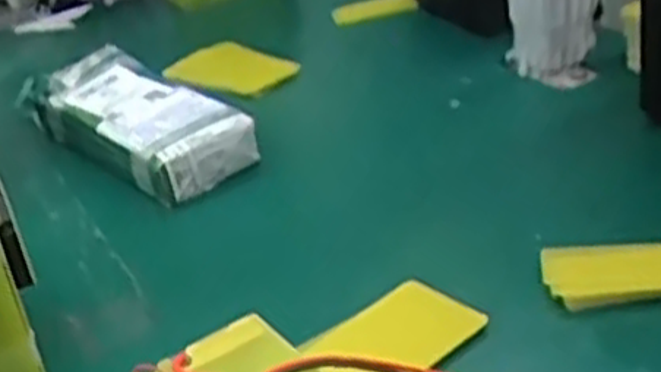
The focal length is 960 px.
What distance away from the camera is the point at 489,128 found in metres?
0.884

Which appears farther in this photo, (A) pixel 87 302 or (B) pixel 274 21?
(B) pixel 274 21

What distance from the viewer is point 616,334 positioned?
1.966 ft

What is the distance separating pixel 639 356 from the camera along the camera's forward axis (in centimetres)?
57.4

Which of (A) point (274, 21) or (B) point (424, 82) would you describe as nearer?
(B) point (424, 82)

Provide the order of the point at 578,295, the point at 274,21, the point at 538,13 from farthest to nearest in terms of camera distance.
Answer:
the point at 274,21 > the point at 538,13 > the point at 578,295

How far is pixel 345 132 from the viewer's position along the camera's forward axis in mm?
902

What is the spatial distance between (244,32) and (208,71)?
0.206 m

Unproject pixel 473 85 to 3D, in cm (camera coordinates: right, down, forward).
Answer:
(13.4, -9.4, 91.4)

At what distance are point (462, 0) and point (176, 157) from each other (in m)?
0.346

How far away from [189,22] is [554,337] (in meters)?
0.727

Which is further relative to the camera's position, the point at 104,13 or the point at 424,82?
the point at 104,13

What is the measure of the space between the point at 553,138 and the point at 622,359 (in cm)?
32.7

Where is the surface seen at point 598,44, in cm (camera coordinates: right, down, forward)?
(27.5, -14.5, 100.2)

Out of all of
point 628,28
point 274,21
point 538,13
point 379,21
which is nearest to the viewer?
point 538,13

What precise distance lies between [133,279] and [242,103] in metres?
0.293

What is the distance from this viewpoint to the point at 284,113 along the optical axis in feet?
3.128

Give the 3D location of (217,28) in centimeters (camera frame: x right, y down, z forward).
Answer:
(-14.1, -19.6, 119.3)

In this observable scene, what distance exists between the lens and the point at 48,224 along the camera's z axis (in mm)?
786

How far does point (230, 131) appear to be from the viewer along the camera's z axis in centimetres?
79.0

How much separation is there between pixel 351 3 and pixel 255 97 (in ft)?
0.841

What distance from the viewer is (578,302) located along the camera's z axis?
2.044 ft

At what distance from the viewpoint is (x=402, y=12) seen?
107.2 cm
